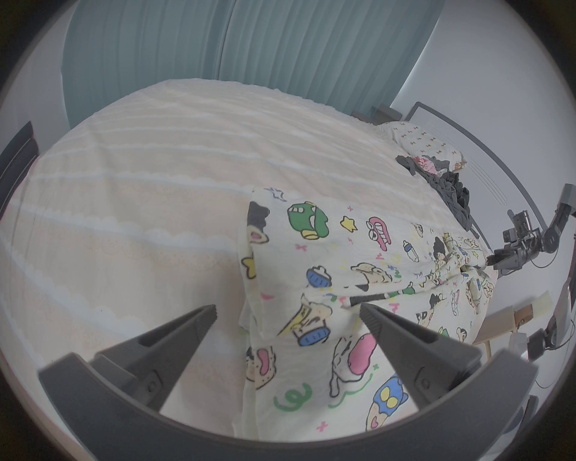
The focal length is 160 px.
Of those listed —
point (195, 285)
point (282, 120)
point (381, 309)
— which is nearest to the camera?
point (381, 309)

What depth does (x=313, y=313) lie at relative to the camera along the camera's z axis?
0.265 feet

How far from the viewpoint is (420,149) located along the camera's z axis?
2.534 feet

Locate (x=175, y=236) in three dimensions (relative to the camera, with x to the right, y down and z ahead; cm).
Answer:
(-9.6, 0.5, 11.7)

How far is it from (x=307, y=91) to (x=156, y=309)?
1.62m

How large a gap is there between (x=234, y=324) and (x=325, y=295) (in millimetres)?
65

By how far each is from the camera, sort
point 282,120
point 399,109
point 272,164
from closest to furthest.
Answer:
point 272,164 < point 282,120 < point 399,109

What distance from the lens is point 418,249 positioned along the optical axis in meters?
0.20

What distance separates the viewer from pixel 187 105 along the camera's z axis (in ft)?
0.99

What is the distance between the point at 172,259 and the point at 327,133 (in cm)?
49.0

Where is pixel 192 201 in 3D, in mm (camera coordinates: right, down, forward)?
(-97, -29, 143)

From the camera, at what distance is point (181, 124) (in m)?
0.23

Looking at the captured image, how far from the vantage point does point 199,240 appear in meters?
0.12

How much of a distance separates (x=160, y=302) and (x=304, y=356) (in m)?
0.10

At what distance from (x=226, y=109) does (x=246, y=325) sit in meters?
0.47

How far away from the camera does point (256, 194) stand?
0.470 ft

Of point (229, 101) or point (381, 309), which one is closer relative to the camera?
point (381, 309)

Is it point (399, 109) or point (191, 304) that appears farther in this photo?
point (399, 109)

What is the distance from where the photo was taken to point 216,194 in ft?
0.52

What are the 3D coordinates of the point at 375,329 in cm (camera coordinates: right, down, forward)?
(5.0, 5.5, 7.1)

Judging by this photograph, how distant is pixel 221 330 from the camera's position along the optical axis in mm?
88

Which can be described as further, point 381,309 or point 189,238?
point 189,238

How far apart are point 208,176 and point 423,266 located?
1.003 feet
